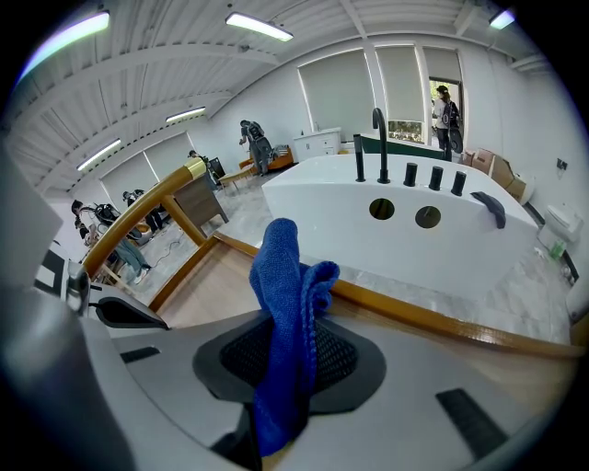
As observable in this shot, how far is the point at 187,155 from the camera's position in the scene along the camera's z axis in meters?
3.737

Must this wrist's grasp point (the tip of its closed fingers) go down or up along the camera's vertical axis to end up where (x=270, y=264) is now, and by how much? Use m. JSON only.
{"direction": "up", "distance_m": 0.037}

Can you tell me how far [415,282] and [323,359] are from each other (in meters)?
0.934

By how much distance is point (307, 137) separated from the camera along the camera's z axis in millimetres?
2612

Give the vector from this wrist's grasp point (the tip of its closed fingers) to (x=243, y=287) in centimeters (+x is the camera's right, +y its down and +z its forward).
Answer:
(-4.6, -0.4, 4.3)

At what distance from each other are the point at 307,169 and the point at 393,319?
0.957 m

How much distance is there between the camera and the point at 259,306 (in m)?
0.128

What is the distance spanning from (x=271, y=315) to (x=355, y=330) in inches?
2.19

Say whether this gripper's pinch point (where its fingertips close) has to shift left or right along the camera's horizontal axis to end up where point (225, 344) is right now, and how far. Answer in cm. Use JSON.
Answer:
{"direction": "left", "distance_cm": 2.4}

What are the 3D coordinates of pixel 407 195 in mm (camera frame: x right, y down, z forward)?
(449, -187, 431)

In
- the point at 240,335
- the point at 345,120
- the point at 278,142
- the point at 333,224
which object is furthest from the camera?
the point at 278,142

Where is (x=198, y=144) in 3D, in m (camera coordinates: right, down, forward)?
(-3.594, -3.861, 4.161)

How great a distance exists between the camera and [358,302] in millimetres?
95

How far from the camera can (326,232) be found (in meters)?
0.801

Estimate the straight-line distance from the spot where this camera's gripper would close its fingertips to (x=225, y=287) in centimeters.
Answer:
8.8

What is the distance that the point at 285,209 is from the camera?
853 mm

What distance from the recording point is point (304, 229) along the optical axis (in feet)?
2.912

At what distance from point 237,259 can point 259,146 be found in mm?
3766

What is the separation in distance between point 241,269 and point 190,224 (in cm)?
13.0

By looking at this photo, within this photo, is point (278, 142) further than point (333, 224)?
Yes

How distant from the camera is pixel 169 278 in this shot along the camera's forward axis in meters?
0.186

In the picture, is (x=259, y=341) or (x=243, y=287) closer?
(x=259, y=341)

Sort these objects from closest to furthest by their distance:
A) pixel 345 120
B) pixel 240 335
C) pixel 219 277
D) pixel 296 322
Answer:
pixel 240 335, pixel 296 322, pixel 219 277, pixel 345 120

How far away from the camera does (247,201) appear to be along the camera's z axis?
2.404 m

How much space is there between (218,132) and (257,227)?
4.720 metres

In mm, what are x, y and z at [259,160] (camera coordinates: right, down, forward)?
(-817, -2151, 3234)

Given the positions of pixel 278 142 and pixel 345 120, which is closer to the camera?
pixel 345 120
